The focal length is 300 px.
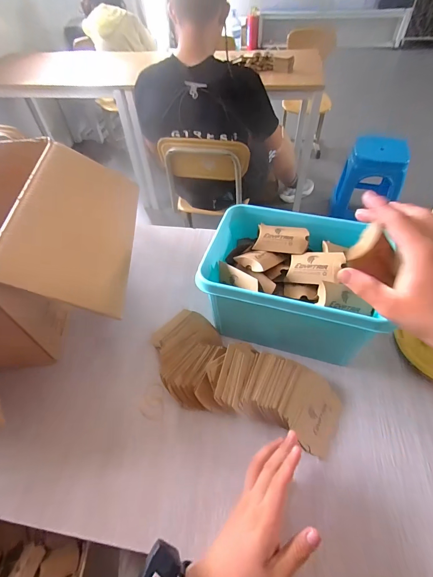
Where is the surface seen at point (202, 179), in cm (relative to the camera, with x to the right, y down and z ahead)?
(-5.4, -44.0, 120.2)

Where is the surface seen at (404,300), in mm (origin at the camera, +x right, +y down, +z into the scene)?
(168, 11, 266)

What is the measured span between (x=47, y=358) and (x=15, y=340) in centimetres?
7.1

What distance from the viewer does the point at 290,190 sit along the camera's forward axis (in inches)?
74.26

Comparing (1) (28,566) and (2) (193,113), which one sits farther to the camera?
(2) (193,113)

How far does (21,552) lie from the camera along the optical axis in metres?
0.693

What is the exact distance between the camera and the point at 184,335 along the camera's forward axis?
0.512 metres

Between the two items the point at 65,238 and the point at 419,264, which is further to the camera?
the point at 65,238

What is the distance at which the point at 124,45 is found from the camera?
201.2 centimetres

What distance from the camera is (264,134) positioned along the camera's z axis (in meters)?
1.155

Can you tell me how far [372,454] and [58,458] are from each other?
1.458ft

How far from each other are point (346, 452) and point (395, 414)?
0.102 m

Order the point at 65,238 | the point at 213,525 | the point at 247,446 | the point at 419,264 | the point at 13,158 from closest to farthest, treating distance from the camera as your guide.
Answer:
the point at 419,264 < the point at 213,525 < the point at 247,446 < the point at 65,238 < the point at 13,158

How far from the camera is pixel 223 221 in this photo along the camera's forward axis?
50.5cm

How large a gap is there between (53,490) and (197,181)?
110.3 centimetres

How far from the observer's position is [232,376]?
45.0 centimetres

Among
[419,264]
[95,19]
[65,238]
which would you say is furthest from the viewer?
[95,19]

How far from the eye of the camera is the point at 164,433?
0.439 m

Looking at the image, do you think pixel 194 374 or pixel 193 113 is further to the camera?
pixel 193 113

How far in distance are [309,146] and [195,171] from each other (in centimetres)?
73.9

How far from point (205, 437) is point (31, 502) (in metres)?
0.246

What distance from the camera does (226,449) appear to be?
425mm

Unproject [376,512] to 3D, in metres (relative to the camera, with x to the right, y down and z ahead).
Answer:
(0.200, 0.281, 0.375)
